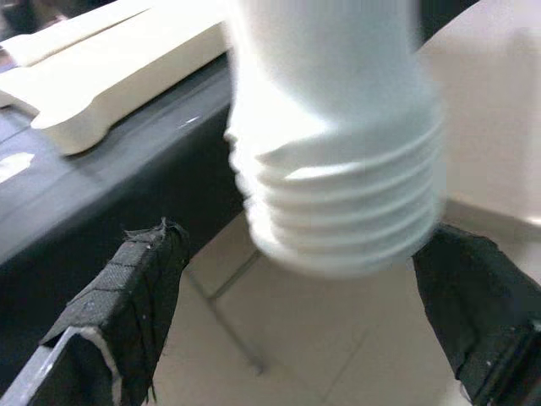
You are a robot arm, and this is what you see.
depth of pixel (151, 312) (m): 0.075
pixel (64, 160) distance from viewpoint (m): 0.333
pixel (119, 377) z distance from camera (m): 0.065
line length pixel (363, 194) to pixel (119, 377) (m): 0.058
